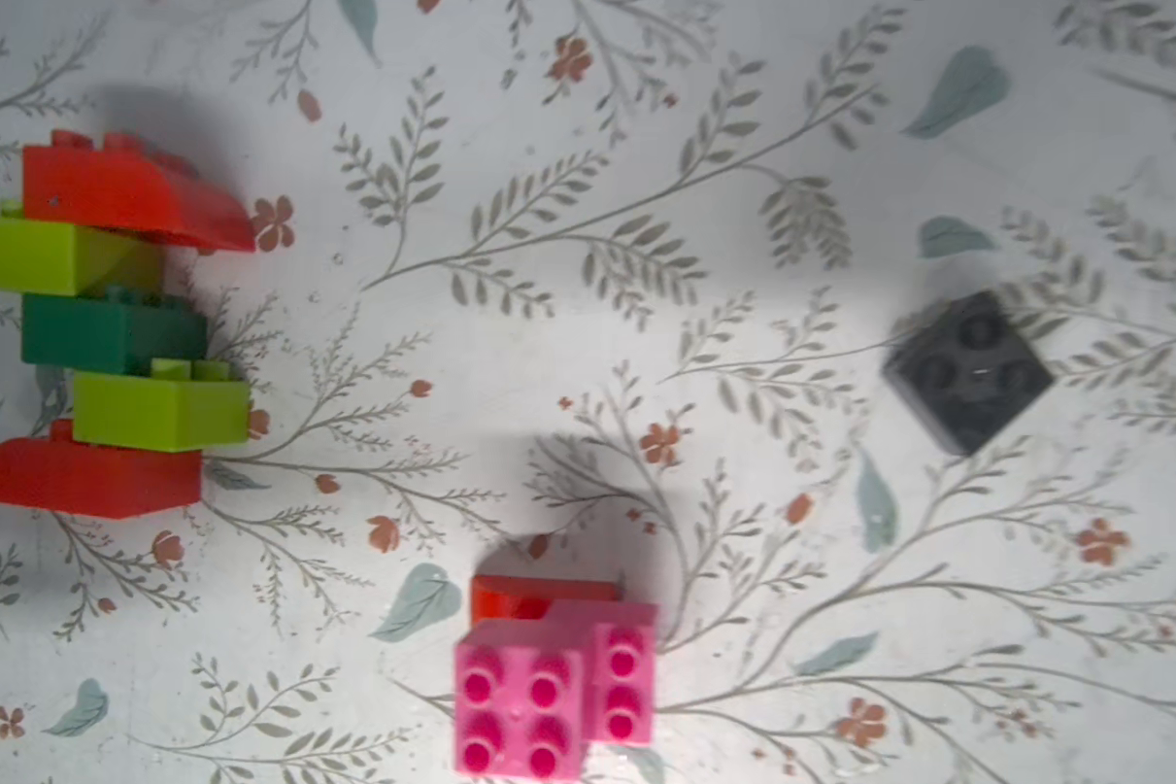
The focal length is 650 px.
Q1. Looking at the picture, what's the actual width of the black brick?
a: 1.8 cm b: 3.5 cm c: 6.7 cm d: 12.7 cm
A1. b: 3.5 cm

